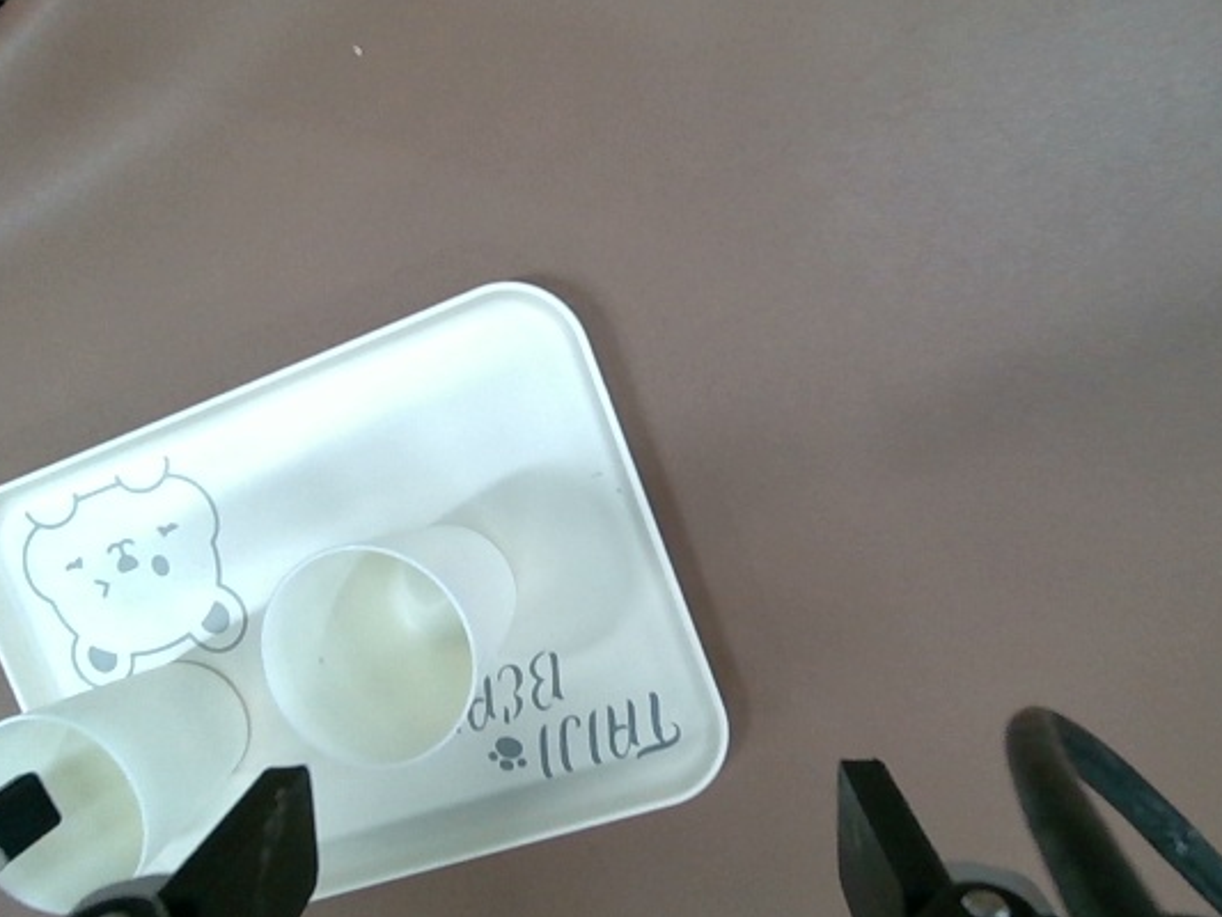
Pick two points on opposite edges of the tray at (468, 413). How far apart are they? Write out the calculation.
Real span ≈ 22.3 cm
Edges: (249, 387), (429, 867)
Span in the image = sqrt((429 - 249)^2 + (867 - 387)^2) = 513 px
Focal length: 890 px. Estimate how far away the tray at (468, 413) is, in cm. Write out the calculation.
Depth = focal length * real span / span in the image = 890 * 22.3 / 513 = 38.7 cm
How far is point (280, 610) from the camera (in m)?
0.30
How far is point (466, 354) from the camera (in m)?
0.36
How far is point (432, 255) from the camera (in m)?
0.36
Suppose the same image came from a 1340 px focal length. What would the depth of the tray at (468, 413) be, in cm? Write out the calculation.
Depth = focal length * real span / span in the image = 1340 * 22.3 / 513 = 58.2 cm
